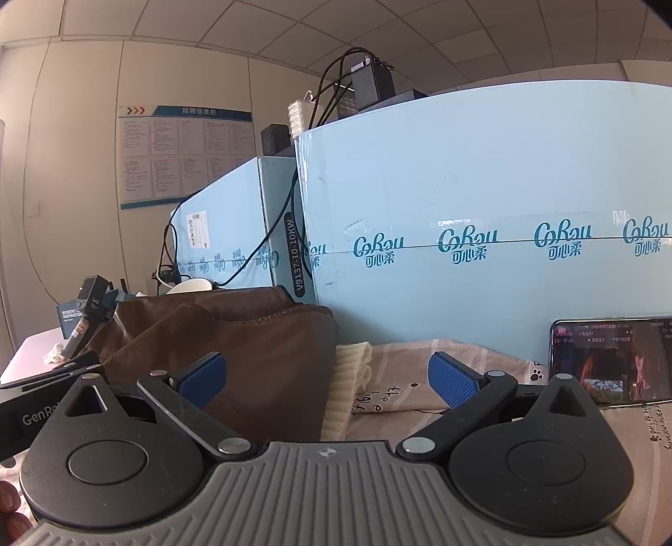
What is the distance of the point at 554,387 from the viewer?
0.069 m

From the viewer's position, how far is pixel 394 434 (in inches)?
8.19

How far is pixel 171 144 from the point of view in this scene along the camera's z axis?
6.573 ft

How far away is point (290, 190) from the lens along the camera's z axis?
1.280 feet

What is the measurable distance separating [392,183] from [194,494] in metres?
0.278

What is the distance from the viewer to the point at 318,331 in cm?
24.9

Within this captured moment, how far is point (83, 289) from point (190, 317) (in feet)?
1.456

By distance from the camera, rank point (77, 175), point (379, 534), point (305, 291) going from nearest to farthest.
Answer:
point (379, 534)
point (305, 291)
point (77, 175)

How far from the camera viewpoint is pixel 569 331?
0.200 m

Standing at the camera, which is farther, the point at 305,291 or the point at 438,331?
the point at 305,291

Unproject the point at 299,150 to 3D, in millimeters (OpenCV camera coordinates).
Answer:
(-27, -141, 319)

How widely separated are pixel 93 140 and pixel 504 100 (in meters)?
2.335

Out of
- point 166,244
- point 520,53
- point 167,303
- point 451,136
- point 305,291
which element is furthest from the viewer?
point 520,53

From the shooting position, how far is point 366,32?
215.5 cm

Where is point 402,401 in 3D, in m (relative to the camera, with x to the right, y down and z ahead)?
(0.063, 0.098, 0.237)

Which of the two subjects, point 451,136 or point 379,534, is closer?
point 379,534

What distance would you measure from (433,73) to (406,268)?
381.1 centimetres

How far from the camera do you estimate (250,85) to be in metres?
2.480

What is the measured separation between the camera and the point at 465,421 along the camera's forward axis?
6.3cm

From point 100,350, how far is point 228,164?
2.425 metres

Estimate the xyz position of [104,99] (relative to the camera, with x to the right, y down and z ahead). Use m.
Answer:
(-1.580, -1.302, 1.553)

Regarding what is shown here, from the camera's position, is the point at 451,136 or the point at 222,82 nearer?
the point at 451,136

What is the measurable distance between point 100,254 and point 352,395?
6.744 ft
